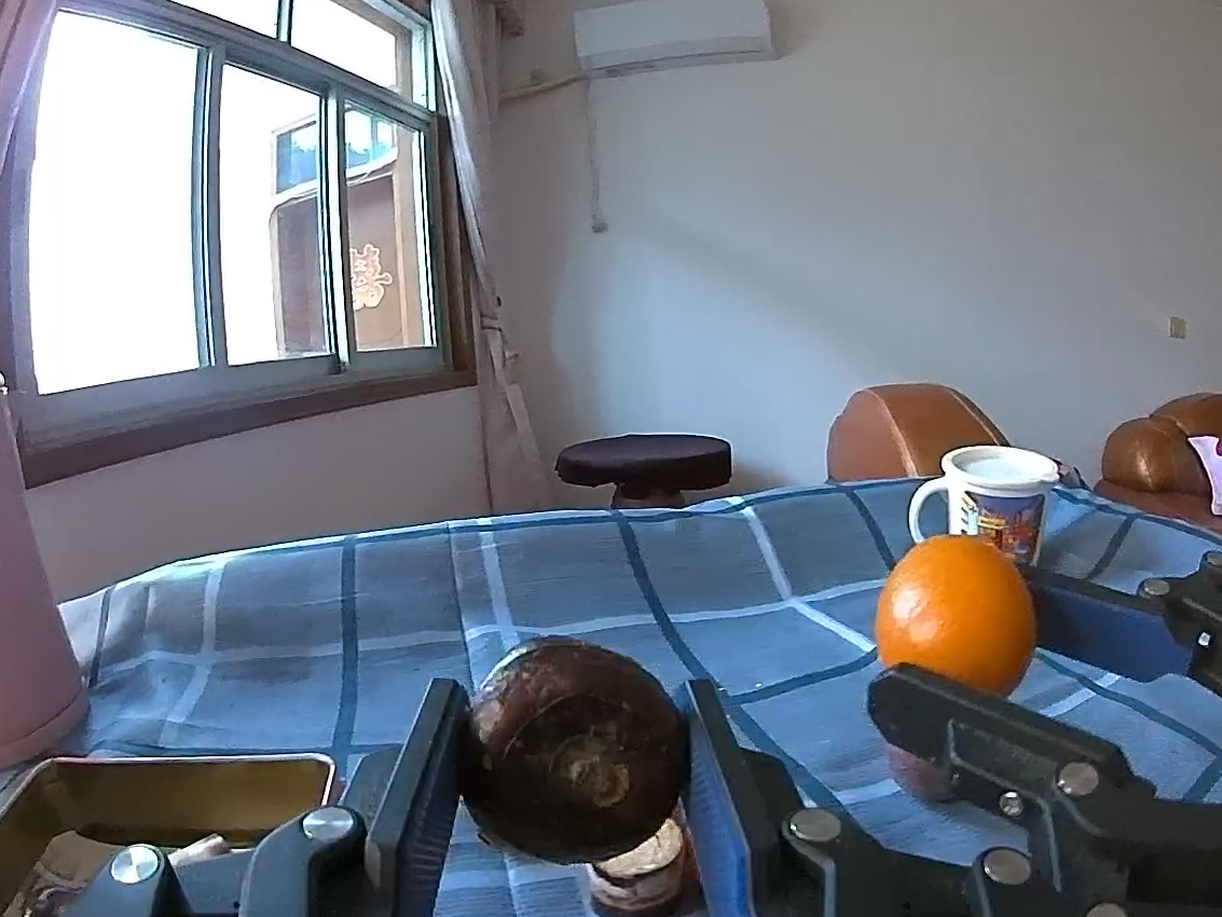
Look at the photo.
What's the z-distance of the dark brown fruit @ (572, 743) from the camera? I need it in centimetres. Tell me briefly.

The depth of the dark brown fruit @ (572, 743) is 10.0 cm.

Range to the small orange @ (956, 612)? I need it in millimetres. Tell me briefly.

Relative to the camera, the small orange @ (956, 612) sits at a depth of 109 mm.

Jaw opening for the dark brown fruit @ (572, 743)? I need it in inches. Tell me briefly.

The width of the dark brown fruit @ (572, 743) is 1.4 in.

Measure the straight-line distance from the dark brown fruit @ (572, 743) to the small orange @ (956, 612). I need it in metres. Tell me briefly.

The distance from the dark brown fruit @ (572, 743) to the small orange @ (956, 612) is 0.076 m.

